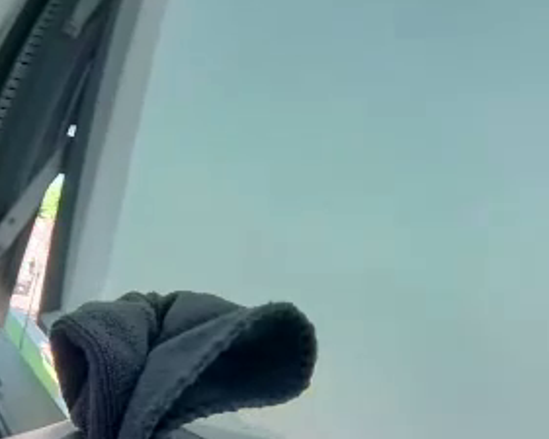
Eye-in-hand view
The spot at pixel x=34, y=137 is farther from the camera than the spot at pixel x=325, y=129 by 0.054 m.
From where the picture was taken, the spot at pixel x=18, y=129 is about 0.289 m away.
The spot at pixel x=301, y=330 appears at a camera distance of 0.096 m.
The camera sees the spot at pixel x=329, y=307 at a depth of 0.238 m.
